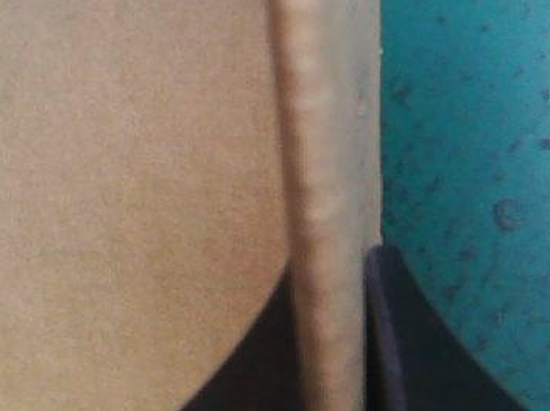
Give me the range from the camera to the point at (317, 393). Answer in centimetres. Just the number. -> 8.4
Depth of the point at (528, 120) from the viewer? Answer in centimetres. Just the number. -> 22.0
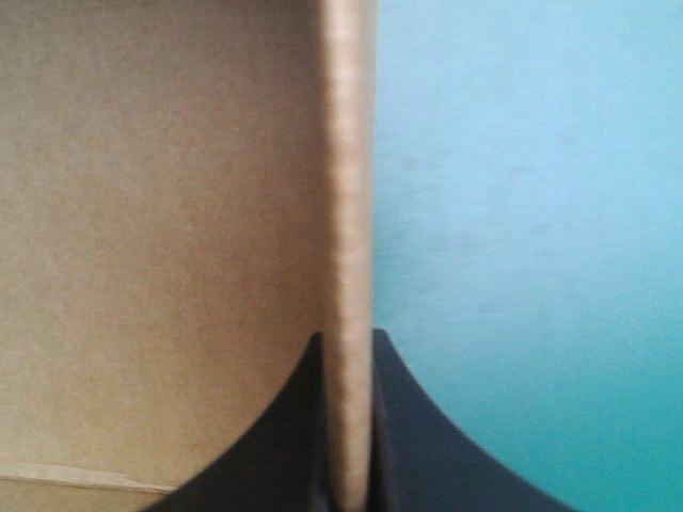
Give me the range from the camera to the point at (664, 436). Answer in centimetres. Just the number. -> 25.6
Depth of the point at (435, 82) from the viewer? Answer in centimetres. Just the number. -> 23.4
